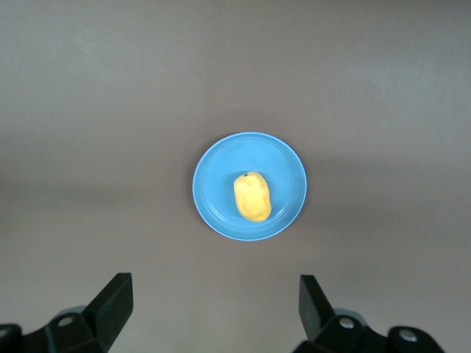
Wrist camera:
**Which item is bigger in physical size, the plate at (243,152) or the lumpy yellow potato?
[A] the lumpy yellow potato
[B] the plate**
B

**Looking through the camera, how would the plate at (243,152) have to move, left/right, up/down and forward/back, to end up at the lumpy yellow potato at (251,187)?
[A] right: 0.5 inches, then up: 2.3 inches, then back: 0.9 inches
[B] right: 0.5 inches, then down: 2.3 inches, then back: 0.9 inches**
B

